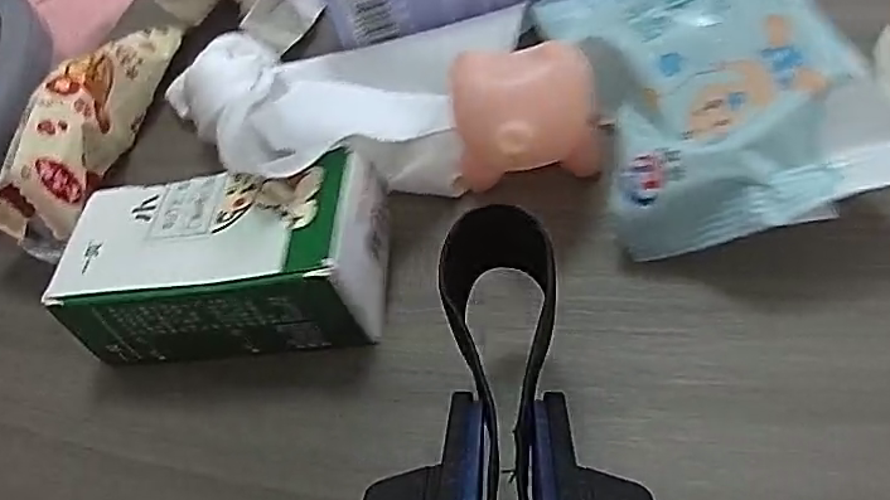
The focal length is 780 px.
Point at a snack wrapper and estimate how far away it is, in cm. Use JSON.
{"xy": [78, 132], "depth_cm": 19.8}
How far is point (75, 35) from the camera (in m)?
0.477
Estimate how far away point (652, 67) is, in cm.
17.7
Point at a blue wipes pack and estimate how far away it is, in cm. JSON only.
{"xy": [720, 82], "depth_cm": 17.0}
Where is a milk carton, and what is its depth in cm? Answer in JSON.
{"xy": [214, 260], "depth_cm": 15.7}
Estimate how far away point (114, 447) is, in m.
0.165
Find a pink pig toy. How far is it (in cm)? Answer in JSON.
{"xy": [518, 108], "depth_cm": 15.8}
